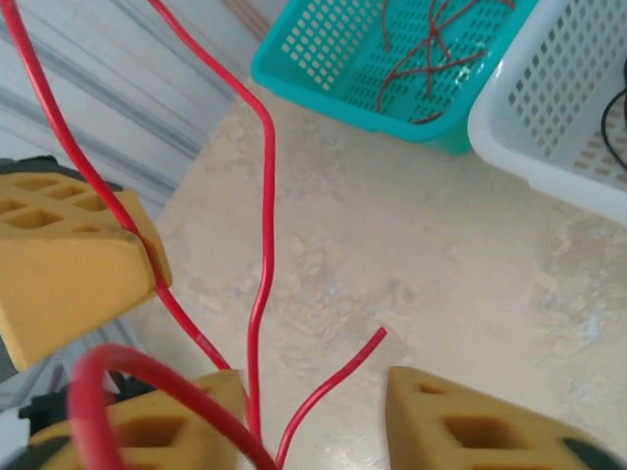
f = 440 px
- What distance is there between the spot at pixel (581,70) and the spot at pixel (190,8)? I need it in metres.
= 0.517
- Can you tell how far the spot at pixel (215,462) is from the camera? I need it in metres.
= 0.072
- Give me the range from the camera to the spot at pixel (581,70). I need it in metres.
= 0.330
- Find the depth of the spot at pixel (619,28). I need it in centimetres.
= 33.5
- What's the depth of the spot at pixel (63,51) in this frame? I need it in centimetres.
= 54.2
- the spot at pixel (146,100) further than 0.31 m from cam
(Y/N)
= Y.
